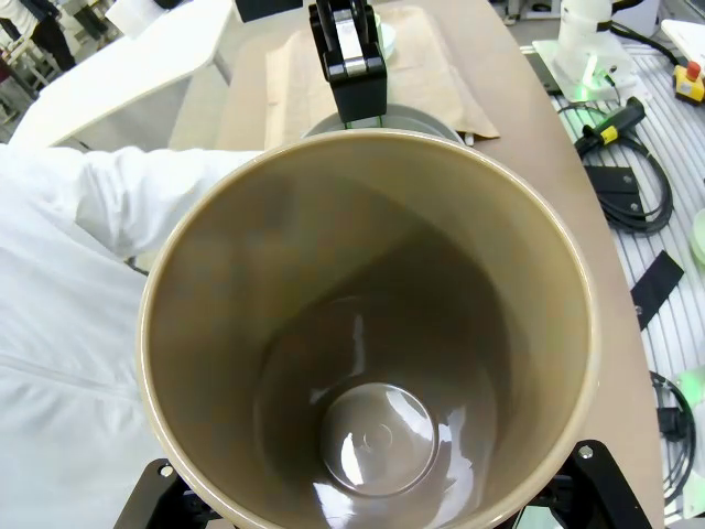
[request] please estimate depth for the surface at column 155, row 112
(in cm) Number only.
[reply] 215.1
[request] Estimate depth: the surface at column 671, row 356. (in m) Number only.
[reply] 0.477
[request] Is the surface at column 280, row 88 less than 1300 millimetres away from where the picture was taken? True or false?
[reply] true
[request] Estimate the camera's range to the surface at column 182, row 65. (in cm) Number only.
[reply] 93.7
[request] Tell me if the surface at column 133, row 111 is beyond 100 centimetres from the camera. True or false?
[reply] true
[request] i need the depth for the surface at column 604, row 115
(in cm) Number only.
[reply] 69.2
